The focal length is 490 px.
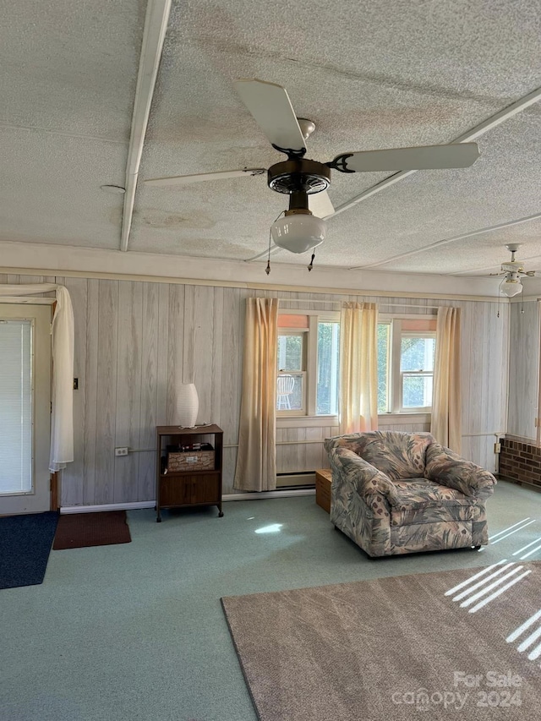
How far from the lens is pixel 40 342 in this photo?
14.8ft

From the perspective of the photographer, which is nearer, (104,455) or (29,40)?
(29,40)

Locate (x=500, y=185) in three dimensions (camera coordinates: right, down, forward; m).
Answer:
(1.20, -0.91, 2.53)

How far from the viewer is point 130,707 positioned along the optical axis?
2.13m

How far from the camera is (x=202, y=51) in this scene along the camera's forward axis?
4.66 feet

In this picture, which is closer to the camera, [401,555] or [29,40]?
[29,40]

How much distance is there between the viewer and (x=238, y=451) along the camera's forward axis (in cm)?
509

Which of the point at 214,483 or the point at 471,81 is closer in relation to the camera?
the point at 471,81

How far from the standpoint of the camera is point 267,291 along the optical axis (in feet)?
17.1

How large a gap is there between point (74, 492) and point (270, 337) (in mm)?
2440

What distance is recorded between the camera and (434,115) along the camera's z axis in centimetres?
178

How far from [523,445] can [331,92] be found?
551 cm

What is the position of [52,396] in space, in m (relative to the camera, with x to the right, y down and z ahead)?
(-2.00, 0.33, 4.46)

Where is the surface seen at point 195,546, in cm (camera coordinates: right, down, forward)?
(-60, 149, 389)

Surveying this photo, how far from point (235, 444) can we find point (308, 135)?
12.1 ft

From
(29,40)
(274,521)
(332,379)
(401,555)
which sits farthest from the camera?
(332,379)

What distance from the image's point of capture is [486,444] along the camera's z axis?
6.17 m

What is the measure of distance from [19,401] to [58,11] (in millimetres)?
3889

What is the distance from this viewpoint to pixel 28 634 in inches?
105

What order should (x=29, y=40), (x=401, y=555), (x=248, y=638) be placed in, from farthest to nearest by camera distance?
(x=401, y=555) > (x=248, y=638) > (x=29, y=40)

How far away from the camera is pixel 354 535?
3.86m

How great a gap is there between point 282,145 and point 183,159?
778mm

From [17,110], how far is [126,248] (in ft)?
8.79
